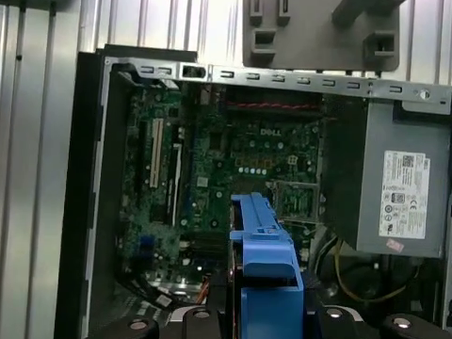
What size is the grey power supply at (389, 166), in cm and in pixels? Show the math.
True size ≈ 13.8 cm
Endpoints: (381, 254), (396, 102)
Apparent size = sqrt((396 - 381)^2 + (254 - 102)^2) = 153 px
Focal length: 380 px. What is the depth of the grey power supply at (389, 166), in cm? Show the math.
Distance from the camera = focal length * true size / apparent size = 380 * 13.8 / 153 = 34.3 cm
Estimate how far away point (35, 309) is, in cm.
48.7
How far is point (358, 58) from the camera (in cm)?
49.2
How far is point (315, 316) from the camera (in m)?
0.115
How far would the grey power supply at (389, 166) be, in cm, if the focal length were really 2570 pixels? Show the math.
Distance from the camera = focal length * true size / apparent size = 2570 * 13.8 / 153 = 231.8 cm
